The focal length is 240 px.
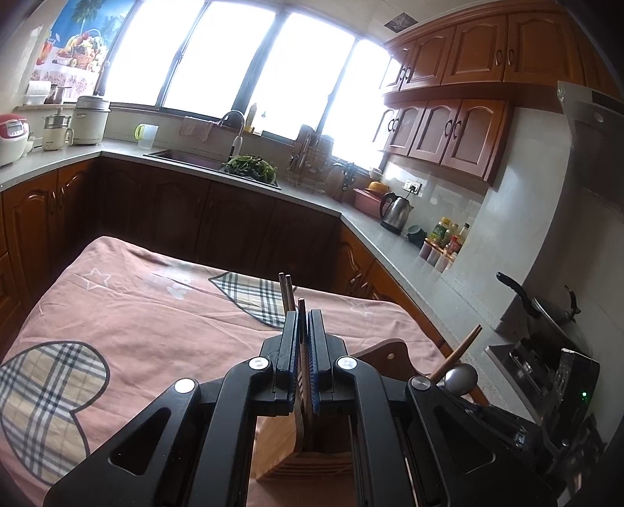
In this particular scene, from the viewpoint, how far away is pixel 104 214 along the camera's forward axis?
1035mm

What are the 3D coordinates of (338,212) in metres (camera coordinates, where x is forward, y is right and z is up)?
(1.306, 0.212, 0.241)

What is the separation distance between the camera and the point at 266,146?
62.19 inches

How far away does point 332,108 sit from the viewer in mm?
1716

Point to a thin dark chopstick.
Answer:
(301, 308)

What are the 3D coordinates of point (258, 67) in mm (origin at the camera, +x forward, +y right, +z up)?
(1445, -329, 1481)

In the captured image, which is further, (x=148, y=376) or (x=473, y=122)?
(x=473, y=122)

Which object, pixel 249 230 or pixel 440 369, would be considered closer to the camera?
pixel 440 369

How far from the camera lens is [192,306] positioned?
0.37 meters

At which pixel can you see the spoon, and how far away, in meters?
(461, 377), 0.169 meters

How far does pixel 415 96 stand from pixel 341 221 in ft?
3.19

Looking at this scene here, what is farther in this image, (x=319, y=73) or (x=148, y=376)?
(x=319, y=73)

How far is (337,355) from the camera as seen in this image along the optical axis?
8.6cm

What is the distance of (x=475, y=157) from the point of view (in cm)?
78.0

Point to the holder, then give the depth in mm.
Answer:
(281, 449), 140 mm

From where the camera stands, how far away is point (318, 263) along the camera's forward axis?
1.42 m

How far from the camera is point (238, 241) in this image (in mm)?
1288

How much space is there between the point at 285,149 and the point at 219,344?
1.56 m

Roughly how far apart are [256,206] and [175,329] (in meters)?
0.98

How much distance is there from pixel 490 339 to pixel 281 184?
1322mm
